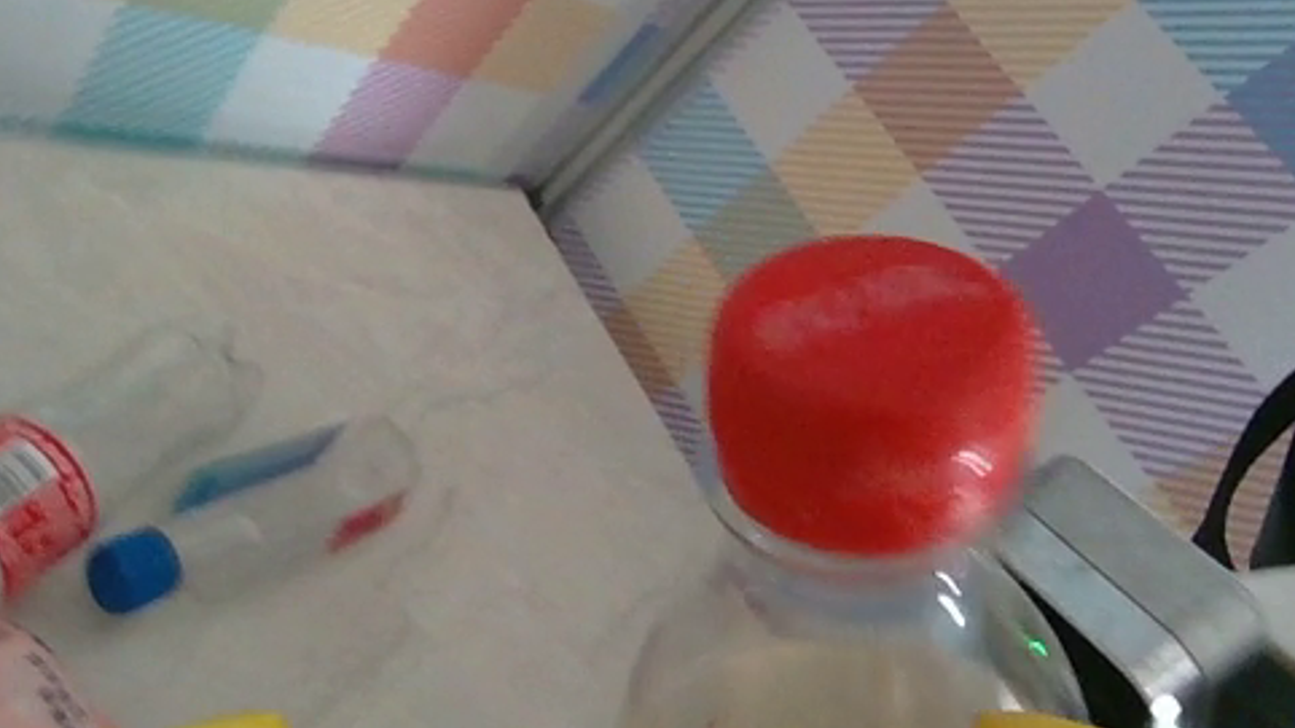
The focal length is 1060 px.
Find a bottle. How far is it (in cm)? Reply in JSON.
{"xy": [294, 501], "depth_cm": 47.2}
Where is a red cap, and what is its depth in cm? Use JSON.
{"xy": [871, 398], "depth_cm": 8.9}
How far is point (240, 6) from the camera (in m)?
0.589
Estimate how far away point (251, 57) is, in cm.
62.8
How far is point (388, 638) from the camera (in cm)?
51.8
